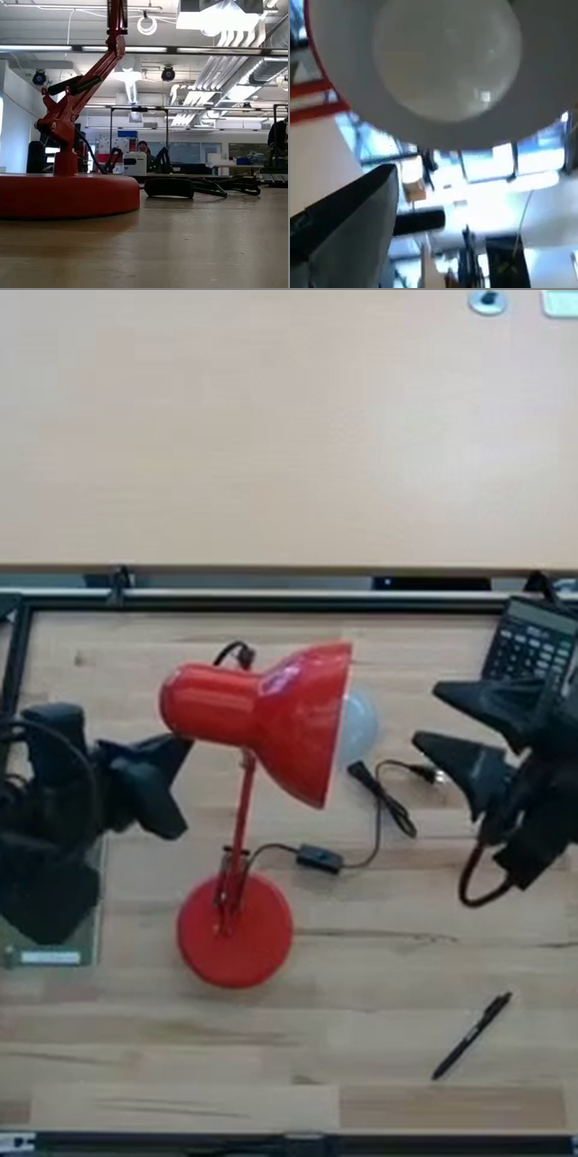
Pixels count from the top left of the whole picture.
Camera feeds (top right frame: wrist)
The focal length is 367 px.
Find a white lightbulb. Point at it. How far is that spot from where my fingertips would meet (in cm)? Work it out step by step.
Where the fingertips would meet: pixel (504, 178), depth ≈ 10.9 cm
White lightbulb: pixel (445, 47), depth ≈ 12.0 cm
Ahead = object depth - fingertip depth = 12.0 - 10.9 = 1.1 cm
Right of the fingertips ≈ -1.8 cm
Down from the fingertips ≈ -4.1 cm
Distance = √(ahead² + right² + down²) = √(1.1² + (-1.8)² + (-4.1)²) = 4.6 cm
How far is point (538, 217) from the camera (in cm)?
469.4
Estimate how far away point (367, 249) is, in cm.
8.2
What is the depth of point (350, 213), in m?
0.073
